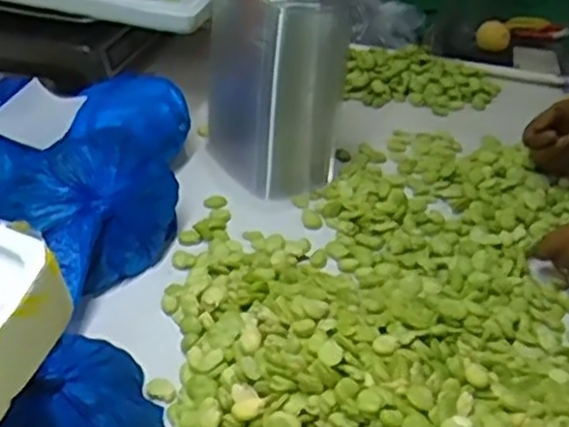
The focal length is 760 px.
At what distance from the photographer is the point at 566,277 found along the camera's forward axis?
2.551 feet

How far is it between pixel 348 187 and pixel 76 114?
31.6 cm

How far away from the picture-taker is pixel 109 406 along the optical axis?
20.38 inches

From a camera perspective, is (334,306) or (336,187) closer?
(334,306)

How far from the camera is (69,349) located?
1.808ft

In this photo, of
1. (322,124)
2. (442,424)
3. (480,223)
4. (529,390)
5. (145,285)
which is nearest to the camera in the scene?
(442,424)

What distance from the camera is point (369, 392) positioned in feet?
1.81

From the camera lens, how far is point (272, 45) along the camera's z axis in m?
0.79

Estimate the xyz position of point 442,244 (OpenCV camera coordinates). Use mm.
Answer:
(164, 32, 795)

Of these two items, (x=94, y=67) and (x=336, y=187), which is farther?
(x=94, y=67)

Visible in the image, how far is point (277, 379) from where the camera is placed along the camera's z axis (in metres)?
0.59

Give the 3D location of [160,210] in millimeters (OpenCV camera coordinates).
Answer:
(-124, -3, 757)

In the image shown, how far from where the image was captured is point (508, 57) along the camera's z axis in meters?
1.30

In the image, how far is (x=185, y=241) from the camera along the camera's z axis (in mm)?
785

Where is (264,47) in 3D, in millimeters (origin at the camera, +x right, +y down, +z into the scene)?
(-21, -177, 802)

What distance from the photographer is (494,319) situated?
0.69m

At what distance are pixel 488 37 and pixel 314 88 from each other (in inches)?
20.58

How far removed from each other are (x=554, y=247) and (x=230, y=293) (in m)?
0.33

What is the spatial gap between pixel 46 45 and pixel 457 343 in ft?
2.15

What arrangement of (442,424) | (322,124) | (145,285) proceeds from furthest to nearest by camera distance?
(322,124) → (145,285) → (442,424)

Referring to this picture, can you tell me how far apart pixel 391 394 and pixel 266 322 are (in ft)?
0.43

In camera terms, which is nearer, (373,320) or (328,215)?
(373,320)

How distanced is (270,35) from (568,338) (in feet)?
1.36
